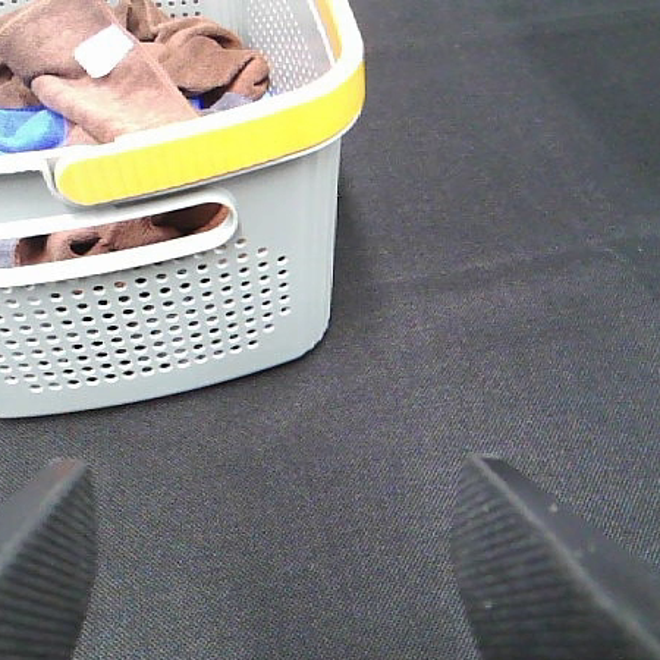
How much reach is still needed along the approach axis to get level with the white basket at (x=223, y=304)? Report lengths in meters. 0.251 meters ahead.
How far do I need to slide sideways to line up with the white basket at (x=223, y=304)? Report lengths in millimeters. From here, 21 millimeters left.
